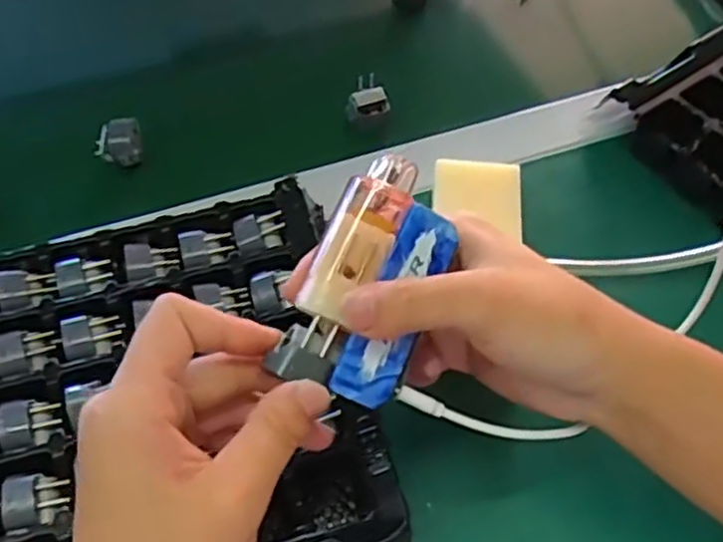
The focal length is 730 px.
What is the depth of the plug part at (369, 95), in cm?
49.5
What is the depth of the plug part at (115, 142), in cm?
46.9
